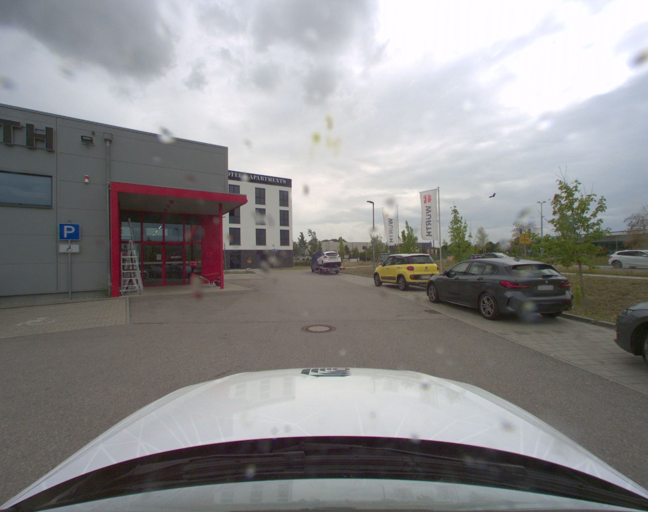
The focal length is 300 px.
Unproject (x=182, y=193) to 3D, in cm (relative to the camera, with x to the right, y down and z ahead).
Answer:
(-587, -256, 1235)

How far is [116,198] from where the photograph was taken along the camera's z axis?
11.3m

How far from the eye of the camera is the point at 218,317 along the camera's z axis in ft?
24.5

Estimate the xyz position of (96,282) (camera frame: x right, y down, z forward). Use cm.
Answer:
(-871, 101, 1144)

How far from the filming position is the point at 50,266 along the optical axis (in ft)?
35.1

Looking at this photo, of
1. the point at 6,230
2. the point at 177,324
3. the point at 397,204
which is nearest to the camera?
the point at 177,324

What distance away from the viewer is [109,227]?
1161 centimetres

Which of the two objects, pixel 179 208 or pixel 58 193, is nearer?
pixel 58 193

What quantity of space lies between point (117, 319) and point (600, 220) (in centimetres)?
1611

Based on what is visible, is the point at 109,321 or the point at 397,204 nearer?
the point at 109,321

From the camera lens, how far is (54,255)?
10793mm

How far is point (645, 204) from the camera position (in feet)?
111

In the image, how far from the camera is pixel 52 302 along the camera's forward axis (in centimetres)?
1032

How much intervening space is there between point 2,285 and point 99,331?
7.25 metres

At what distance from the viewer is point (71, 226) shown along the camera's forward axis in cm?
1101

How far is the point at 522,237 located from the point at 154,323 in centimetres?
4581

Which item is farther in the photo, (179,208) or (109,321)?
(179,208)

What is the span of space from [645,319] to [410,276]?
876cm

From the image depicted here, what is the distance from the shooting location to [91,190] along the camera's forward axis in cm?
1140

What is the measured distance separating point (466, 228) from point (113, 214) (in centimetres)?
1905

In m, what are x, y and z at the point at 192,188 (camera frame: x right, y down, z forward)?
(-5.92, -3.01, 13.47)

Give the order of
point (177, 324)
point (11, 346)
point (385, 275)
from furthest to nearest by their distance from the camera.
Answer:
point (385, 275) → point (177, 324) → point (11, 346)

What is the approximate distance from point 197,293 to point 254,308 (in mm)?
4562
